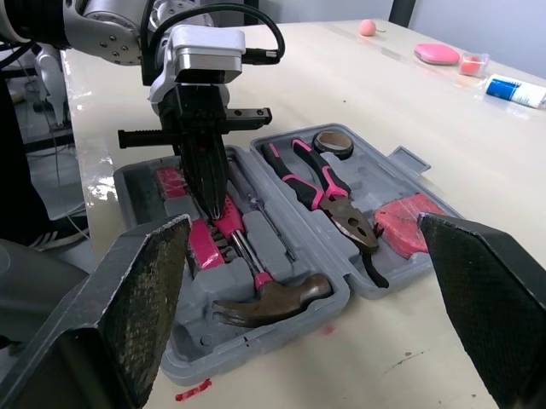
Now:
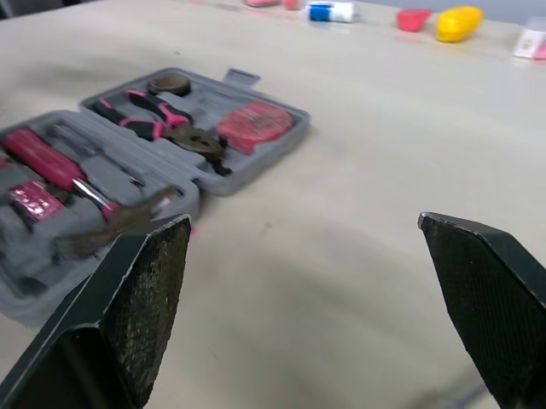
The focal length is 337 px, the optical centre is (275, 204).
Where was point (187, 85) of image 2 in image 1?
[350, 148]
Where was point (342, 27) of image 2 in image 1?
[522, 111]
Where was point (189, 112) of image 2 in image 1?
[350, 184]
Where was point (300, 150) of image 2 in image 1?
hidden
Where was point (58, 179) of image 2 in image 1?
[222, 225]
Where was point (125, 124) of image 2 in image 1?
[288, 180]
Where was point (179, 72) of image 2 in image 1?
[345, 131]
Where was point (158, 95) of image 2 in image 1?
[322, 154]
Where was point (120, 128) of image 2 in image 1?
[283, 183]
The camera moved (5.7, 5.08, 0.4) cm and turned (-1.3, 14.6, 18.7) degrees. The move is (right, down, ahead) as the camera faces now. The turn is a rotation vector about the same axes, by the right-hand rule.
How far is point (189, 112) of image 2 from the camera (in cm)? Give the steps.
Same point in image 1: (350, 184)
Lens distortion: small
With the camera's turn undone = (350, 184) rotated by (1.3, -14.6, -18.7) degrees = (253, 168)
Shift in x = 253 - 189 = 64 px
Pixels from centre = 253 - 275 = -22 px
Depth = (focal length * move right - pixels from centre * move ahead) / shift = (337 * 5.7 - (-22) * 0.4) / 64 = (1920.9 - (-8.8)) / 64 = 1929.7 / 64 = 30.2 cm
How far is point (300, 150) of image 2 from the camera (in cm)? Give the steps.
Same point in image 1: hidden, so can't triangulate
Depth ≈ 27.3 cm
